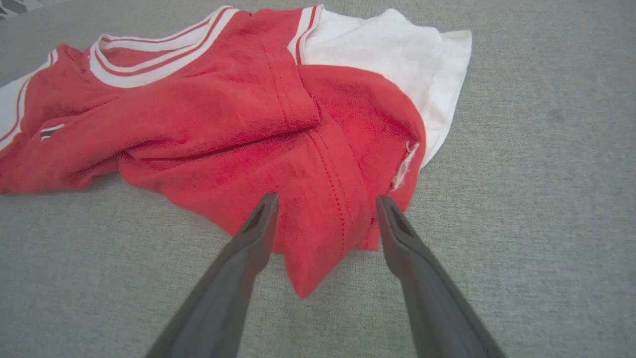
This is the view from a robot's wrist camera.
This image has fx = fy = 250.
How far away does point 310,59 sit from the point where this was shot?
about 17.7 centimetres
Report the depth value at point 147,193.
about 17.4 centimetres
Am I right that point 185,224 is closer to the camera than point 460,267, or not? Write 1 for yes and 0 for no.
0
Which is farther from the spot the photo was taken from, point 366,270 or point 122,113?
point 122,113
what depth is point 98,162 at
about 16.7 centimetres
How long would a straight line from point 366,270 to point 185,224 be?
about 12.0 centimetres
